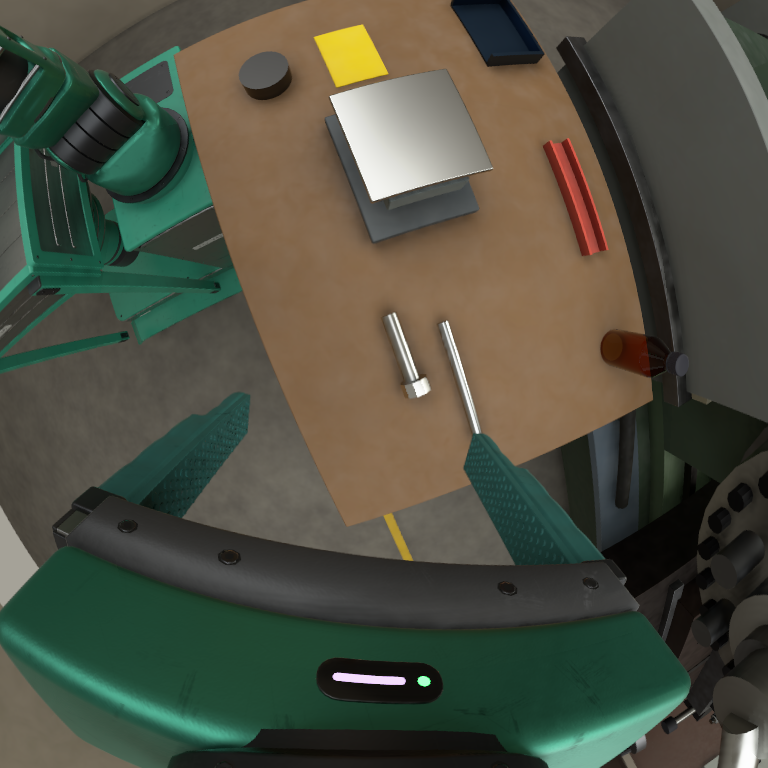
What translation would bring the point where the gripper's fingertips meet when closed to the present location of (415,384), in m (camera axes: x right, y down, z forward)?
(0.052, -0.028, 0.236)

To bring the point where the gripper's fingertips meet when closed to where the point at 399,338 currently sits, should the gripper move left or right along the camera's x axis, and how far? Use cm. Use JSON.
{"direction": "right", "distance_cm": 3.2}

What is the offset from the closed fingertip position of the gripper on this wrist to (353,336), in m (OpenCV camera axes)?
(-0.025, -0.088, 0.254)

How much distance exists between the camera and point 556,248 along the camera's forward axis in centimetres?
44.6

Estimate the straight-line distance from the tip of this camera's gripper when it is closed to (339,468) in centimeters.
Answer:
31.0

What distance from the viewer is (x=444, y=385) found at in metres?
0.481

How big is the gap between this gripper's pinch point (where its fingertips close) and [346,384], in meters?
0.271

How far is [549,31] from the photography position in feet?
3.428

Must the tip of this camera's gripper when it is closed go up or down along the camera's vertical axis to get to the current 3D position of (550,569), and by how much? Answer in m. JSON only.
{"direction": "down", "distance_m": 0.017}

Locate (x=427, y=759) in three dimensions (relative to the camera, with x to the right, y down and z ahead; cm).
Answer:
(0.5, 4.1, 2.5)

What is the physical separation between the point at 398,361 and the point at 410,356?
1.6 cm

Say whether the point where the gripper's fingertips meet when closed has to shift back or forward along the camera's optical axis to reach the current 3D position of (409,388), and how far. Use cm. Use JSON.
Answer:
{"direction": "forward", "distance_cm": 23.9}

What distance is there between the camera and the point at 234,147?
1.282 ft

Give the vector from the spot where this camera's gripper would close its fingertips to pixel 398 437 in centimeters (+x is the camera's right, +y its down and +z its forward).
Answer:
(3.3, 4.4, 28.8)

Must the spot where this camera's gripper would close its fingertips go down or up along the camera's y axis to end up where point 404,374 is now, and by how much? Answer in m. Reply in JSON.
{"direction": "up", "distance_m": 0.040}

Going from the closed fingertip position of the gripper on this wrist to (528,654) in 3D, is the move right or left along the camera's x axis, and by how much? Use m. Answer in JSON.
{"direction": "right", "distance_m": 0.039}

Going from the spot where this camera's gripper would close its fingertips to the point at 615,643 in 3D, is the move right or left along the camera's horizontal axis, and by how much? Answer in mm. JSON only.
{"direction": "right", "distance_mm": 60}

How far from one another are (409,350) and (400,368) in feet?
0.083

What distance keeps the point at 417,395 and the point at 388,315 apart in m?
0.103

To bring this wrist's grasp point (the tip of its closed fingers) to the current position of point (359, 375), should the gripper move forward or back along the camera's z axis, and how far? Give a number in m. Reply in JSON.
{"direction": "forward", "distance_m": 0.265}
